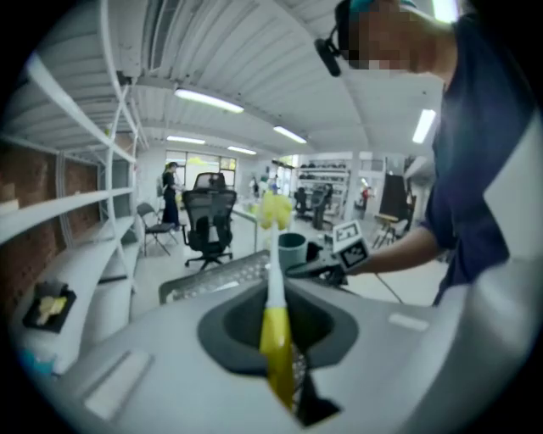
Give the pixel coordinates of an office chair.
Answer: 207,221
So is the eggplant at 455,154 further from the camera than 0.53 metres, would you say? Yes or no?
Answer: no eggplant in view
